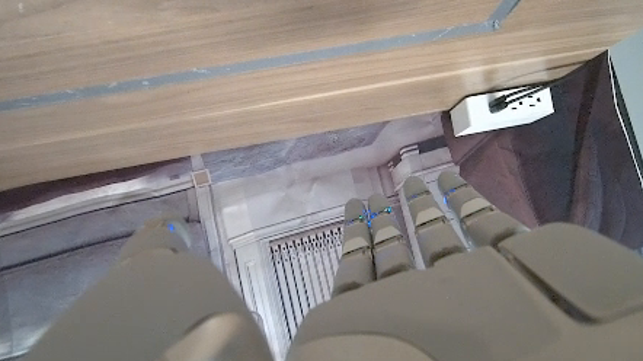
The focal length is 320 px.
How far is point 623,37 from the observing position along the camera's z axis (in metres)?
0.384

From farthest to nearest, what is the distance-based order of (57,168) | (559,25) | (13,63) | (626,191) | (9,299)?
(626,191) > (9,299) > (57,168) > (559,25) > (13,63)

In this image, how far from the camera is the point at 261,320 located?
1.746 ft

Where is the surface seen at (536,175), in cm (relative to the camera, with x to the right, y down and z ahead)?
(40.2, -0.9, 57.4)

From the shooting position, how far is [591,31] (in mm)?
348

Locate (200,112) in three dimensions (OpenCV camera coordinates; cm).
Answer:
(-13.5, -7.0, 37.9)

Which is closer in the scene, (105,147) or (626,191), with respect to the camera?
(105,147)

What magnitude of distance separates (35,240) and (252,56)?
505 millimetres

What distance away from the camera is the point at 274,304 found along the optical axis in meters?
0.536

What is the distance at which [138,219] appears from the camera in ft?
1.820

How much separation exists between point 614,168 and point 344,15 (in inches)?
25.99

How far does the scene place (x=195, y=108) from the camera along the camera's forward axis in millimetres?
365

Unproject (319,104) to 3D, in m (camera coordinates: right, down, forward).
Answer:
(-0.001, -0.090, 0.420)

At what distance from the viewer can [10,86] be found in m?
0.263

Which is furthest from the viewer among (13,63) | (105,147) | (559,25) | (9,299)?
(9,299)

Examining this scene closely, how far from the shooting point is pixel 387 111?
51.2cm

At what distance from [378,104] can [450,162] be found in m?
0.189

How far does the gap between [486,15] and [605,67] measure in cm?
51.3

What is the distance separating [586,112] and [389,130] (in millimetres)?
393

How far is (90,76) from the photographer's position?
0.267 meters

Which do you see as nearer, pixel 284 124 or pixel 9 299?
pixel 284 124

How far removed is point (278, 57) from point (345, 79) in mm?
98

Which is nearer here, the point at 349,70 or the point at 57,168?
the point at 349,70
